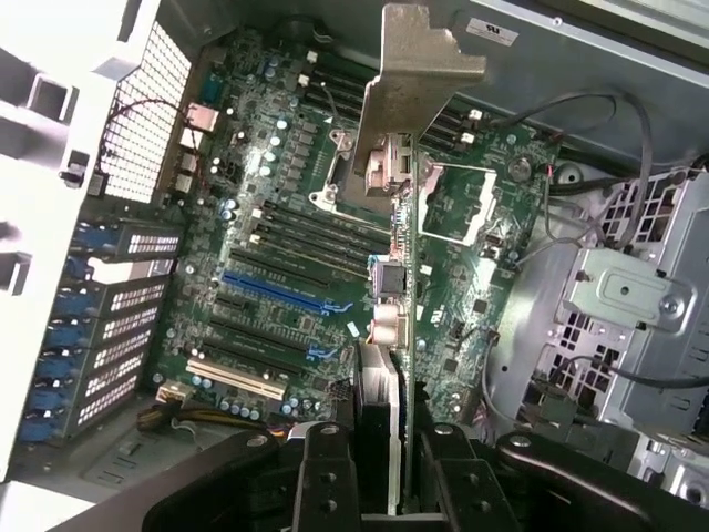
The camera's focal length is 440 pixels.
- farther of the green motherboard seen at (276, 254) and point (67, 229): the green motherboard seen at (276, 254)
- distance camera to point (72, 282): 26 cm
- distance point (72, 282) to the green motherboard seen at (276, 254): 15 cm
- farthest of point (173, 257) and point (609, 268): point (173, 257)
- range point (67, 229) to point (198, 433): 19 cm
